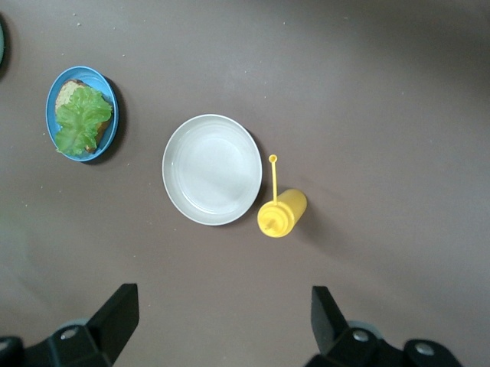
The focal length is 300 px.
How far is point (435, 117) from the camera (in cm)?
42.6
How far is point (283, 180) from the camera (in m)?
0.510
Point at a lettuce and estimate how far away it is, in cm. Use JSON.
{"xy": [79, 118], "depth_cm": 60.7}
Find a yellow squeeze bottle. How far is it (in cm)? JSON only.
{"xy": [278, 215], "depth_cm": 36.4}
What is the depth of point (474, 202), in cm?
41.8
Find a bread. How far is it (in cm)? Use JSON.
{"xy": [70, 86], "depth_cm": 62.5}
